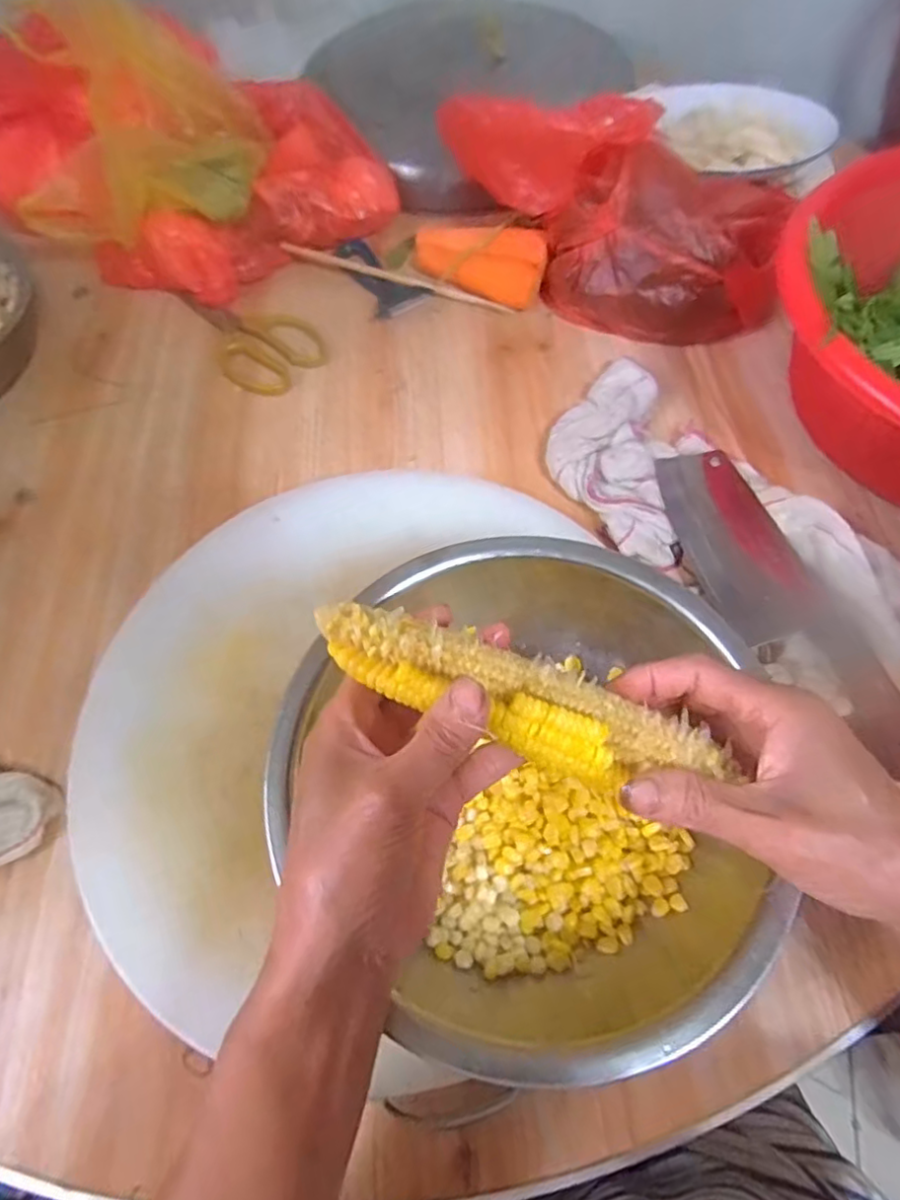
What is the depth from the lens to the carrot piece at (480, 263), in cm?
67.2
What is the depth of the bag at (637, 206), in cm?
60.4
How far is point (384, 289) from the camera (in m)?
0.689
